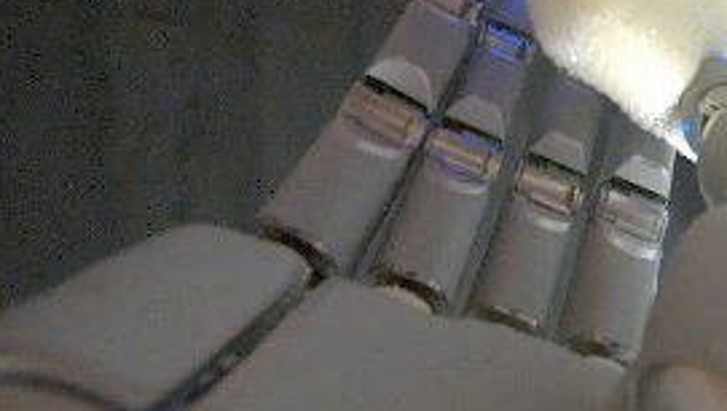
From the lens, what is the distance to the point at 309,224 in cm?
9.6

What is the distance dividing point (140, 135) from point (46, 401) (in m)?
0.536

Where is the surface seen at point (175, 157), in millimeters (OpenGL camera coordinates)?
(-150, 39, -585)

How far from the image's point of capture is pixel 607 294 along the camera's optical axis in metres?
0.103

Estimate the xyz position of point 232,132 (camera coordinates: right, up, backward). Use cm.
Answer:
(-10.7, 6.0, -58.8)

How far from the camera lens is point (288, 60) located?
577 mm

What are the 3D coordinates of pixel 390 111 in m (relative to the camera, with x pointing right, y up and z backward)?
(0.005, 0.015, -0.109)

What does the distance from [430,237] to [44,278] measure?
0.558 metres

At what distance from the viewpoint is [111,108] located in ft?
1.854

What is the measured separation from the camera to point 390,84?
0.111 meters

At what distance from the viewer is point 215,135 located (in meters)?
0.586

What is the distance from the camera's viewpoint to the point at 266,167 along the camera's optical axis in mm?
603

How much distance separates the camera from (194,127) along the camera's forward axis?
58.0 cm

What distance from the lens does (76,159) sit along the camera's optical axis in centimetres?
57.2
